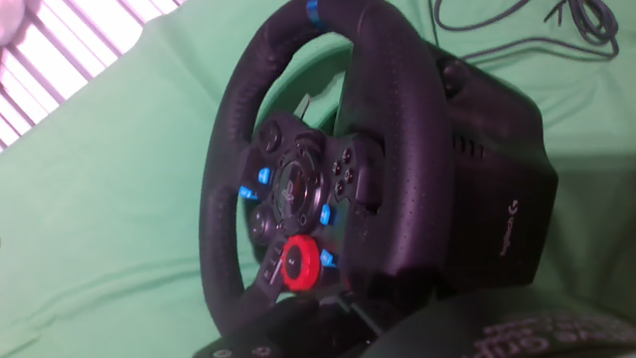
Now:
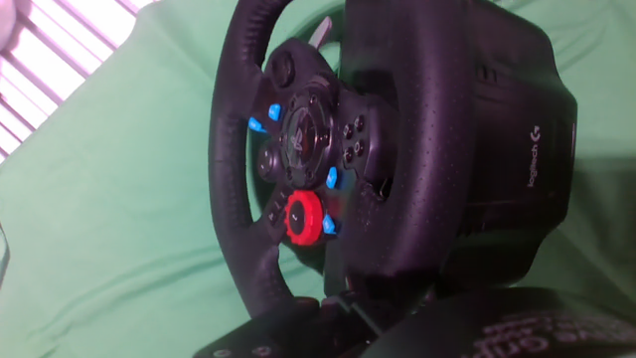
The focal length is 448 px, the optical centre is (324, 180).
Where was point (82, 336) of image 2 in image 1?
[65, 330]
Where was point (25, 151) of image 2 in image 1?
[22, 146]
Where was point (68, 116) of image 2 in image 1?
[67, 117]
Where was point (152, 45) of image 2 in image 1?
[157, 57]
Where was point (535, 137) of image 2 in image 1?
[512, 210]
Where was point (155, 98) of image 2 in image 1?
[155, 109]
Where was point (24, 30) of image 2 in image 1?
[31, 26]
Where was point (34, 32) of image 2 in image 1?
[41, 29]
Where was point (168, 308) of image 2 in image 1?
[150, 313]
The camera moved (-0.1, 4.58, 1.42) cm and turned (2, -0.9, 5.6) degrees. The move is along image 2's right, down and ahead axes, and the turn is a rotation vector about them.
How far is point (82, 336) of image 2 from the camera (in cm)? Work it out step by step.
Match in image 1: (65, 330)
Lens distortion: small
With the camera's turn undone = (65, 330) rotated by (-2, 0.9, -5.6) degrees = (88, 371)
Shift in y = 371 − 336 = 35 px
Pixels from centre = 371 − 180 = 191 px
Depth = (focal length × move down − pixels from centre × move ahead) / shift = (448 × 4.58 − 191 × 1.42) / 35 = (2051.84 − 271.22) / 35 = 1780.62 / 35 = 50.9 cm
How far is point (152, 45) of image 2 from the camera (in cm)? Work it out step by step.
Match in image 1: (157, 57)
Lens distortion: small
With the camera's turn undone = (157, 57) rotated by (-2, 0.9, -5.6) degrees = (156, 91)
Shift in y = 91 − 45 = 46 px
Pixels from centre = 91 − 180 = -89 px
Depth = (focal length × move down − pixels from centre × move ahead) / shift = (448 × 4.58 − (-89) × 1.42) / 46 = (2051.84 − (-126.38)) / 46 = 2178.22 / 46 = 47.4 cm
